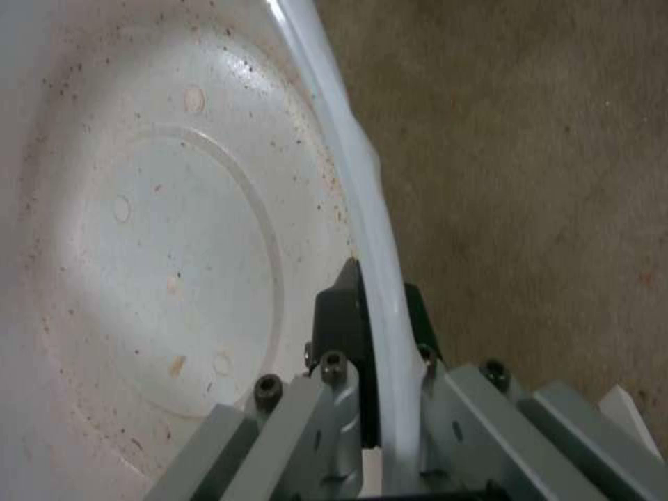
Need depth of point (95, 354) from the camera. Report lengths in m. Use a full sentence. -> The depth of point (95, 354) is 0.202 metres.
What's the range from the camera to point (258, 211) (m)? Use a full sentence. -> Seen from the camera, point (258, 211) lies at a depth of 0.182 metres.
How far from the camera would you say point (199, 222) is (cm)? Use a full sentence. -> Along the camera's viewing axis, point (199, 222) is 19.0 centimetres out.
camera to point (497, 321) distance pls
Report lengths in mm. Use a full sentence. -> Point (497, 321) is at a depth of 669 millimetres.
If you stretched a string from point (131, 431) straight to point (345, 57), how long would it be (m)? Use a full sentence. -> Measured point to point, point (131, 431) and point (345, 57) are 0.607 metres apart.
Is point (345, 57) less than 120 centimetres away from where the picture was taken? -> Yes
